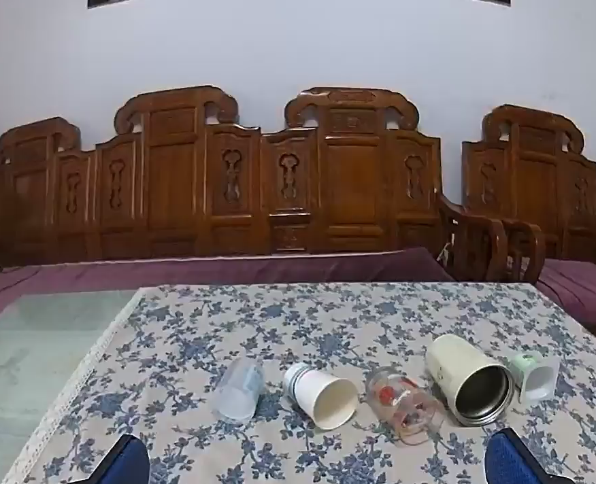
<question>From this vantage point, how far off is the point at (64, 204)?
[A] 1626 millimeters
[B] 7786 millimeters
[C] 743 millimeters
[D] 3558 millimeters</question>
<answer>[A] 1626 millimeters</answer>
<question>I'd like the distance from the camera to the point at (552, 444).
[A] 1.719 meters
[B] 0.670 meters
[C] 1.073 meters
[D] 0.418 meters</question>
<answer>[D] 0.418 meters</answer>
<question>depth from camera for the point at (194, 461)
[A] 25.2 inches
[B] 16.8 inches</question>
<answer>[B] 16.8 inches</answer>
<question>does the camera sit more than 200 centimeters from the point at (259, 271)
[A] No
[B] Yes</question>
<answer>[A] No</answer>
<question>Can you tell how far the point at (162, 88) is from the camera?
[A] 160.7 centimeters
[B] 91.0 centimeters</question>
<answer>[A] 160.7 centimeters</answer>
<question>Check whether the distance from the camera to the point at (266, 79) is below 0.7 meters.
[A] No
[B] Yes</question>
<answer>[A] No</answer>
